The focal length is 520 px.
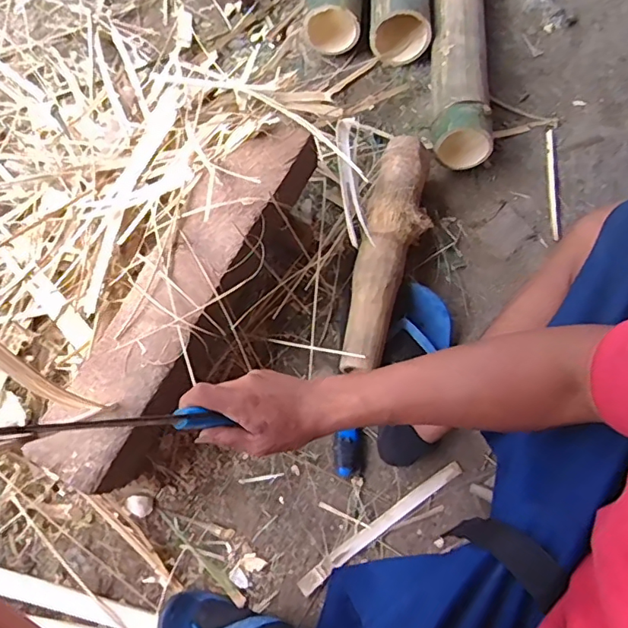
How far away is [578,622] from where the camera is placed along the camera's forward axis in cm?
36.3

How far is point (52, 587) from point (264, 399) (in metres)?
0.482

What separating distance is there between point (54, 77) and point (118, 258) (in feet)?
1.518

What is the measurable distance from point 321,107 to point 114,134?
38.0cm

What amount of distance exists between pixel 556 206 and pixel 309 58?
1.921 feet

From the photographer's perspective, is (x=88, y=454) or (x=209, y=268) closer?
(x=88, y=454)

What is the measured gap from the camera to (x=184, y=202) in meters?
0.736

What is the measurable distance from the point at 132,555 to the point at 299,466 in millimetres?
264

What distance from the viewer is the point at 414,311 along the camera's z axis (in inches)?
34.38

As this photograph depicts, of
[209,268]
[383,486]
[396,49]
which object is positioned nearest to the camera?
[209,268]

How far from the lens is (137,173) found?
845 millimetres

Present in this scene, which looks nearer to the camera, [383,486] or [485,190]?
[383,486]

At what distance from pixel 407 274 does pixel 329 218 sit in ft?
0.557

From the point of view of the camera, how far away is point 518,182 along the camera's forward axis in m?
1.029

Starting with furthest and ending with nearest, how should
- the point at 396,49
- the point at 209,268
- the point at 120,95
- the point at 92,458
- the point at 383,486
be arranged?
the point at 396,49
the point at 120,95
the point at 383,486
the point at 209,268
the point at 92,458

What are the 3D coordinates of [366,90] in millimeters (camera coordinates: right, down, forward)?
(109, -466, 1096)

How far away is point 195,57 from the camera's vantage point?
3.609ft

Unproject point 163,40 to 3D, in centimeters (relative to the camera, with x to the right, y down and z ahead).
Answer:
(-32.7, -59.5, 114.3)

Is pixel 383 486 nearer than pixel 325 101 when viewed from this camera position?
Yes

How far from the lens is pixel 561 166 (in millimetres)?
1046

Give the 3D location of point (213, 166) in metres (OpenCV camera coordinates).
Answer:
(-0.141, -0.206, 0.734)

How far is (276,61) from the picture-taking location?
1093 mm

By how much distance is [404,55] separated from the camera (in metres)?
1.106
